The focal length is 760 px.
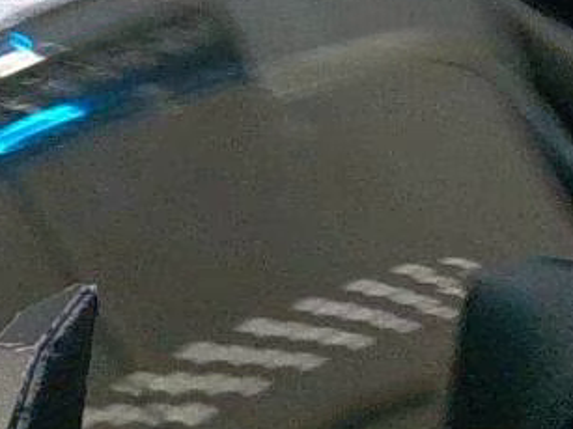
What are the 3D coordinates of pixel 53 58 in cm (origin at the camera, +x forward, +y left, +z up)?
(27.0, 8.7, 5.8)

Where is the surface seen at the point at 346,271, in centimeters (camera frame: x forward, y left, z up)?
(30.1, -2.2, -2.2)

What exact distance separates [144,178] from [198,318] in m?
0.057

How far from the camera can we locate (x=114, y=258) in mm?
274

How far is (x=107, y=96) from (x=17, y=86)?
1.29 inches

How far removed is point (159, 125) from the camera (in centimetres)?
28.0

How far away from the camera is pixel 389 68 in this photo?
310 millimetres

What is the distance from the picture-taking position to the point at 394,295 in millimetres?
306

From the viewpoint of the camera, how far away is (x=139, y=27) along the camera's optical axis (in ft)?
0.914

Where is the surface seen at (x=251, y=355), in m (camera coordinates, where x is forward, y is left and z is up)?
(0.290, 0.015, -0.054)

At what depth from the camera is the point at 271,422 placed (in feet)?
0.958

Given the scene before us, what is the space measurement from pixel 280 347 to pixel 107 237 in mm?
80

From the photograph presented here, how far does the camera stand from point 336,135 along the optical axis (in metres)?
0.302

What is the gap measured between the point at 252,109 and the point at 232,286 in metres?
0.069

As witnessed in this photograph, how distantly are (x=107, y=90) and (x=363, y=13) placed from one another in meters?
0.108

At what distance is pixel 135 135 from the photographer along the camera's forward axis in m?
0.277

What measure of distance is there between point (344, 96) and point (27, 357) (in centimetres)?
23.4

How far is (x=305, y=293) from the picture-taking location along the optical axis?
0.972 ft
